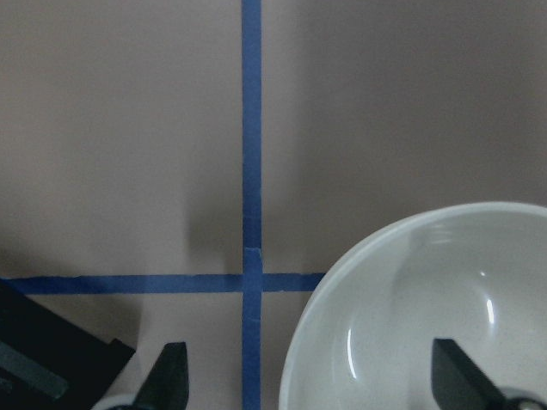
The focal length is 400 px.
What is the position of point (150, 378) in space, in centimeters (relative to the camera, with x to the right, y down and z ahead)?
(-3.6, 5.2, 11.9)

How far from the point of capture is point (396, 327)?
20.6cm

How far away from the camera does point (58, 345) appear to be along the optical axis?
19.3 cm

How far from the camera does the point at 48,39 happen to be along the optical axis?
19.8 centimetres

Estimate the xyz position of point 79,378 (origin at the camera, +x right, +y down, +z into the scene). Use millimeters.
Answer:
(-93, 84, 192)

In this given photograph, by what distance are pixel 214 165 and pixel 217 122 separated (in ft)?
0.07

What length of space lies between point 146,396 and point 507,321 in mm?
179

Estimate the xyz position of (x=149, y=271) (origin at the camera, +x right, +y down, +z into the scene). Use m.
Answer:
(-0.065, 0.035, 0.210)

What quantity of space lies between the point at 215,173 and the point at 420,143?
0.11m

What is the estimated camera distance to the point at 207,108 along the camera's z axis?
202 mm

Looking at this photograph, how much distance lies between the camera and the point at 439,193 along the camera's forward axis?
206 mm

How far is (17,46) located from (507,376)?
297mm

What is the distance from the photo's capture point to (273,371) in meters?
0.21

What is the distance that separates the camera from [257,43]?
0.20 meters

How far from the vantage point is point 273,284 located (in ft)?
0.68

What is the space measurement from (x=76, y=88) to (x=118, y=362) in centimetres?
14.1

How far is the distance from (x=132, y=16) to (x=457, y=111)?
17.0cm

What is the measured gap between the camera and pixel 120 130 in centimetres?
20.3
